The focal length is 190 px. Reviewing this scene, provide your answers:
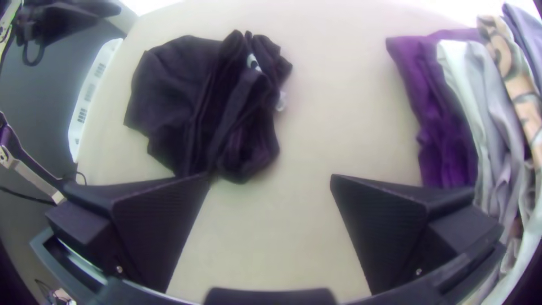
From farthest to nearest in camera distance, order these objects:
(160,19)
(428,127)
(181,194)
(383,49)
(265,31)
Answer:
(160,19)
(265,31)
(383,49)
(428,127)
(181,194)

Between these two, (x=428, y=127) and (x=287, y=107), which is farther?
(x=287, y=107)

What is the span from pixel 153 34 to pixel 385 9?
1.879ft

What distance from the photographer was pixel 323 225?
19.1 centimetres

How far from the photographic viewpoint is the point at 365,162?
19.5 cm

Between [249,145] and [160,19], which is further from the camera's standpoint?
[160,19]

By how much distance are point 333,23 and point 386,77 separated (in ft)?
0.387

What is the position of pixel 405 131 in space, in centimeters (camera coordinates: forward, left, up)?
(18.7, -15.5, -0.3)

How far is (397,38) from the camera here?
0.578ft

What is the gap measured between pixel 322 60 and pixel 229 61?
0.123 meters

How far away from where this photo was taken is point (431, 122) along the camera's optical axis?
0.481 ft

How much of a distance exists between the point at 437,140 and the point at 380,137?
0.230 feet

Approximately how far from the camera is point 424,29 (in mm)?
202

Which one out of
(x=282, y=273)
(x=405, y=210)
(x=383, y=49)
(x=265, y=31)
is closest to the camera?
(x=405, y=210)

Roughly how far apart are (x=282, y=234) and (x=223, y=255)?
0.296ft

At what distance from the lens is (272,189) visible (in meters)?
0.221

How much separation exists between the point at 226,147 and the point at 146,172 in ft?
0.671

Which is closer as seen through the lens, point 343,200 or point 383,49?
point 343,200

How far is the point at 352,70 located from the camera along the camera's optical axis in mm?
227

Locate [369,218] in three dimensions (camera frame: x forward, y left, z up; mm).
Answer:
(66, -40, -36)

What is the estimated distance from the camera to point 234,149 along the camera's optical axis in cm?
20.9

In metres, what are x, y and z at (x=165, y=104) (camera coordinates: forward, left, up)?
(0.299, 0.183, 0.043)

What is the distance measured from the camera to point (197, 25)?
0.363 metres
